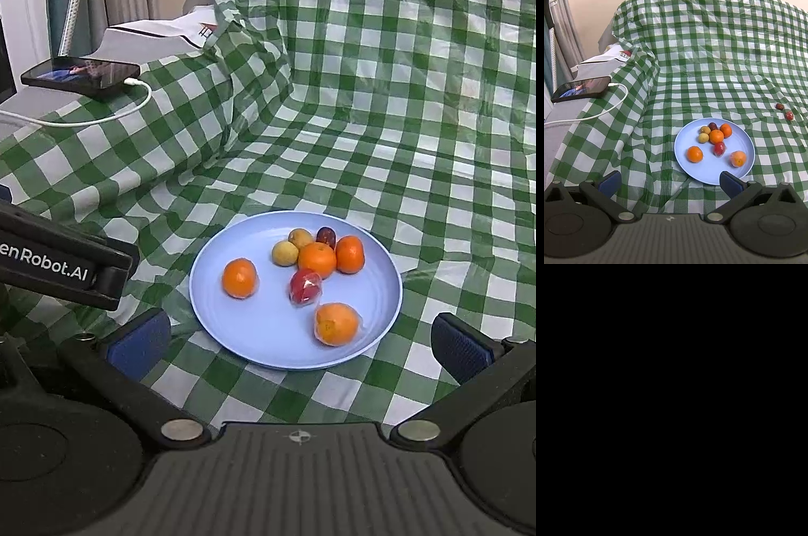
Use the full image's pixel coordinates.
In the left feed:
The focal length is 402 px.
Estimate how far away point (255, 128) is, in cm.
64.1
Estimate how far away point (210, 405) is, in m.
0.291
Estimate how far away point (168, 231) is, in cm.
44.1
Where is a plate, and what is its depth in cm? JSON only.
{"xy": [219, 317], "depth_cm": 35.7}
